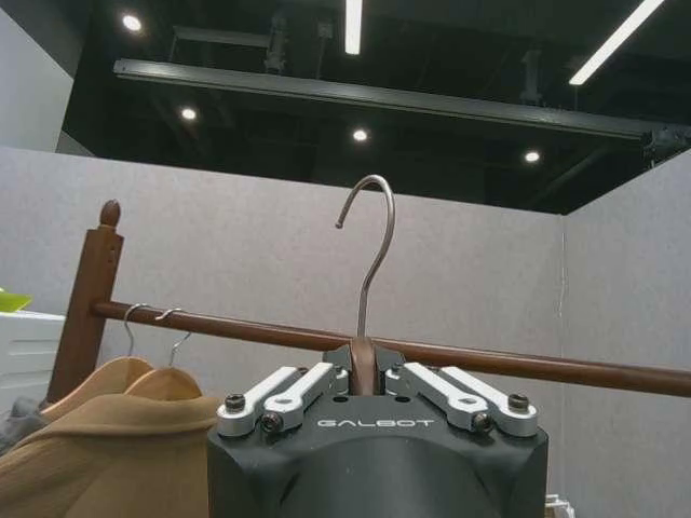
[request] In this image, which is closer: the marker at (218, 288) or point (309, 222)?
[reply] marker not visible
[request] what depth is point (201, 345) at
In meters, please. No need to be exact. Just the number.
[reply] 2.1
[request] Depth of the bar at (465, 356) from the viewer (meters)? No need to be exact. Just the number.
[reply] 0.4
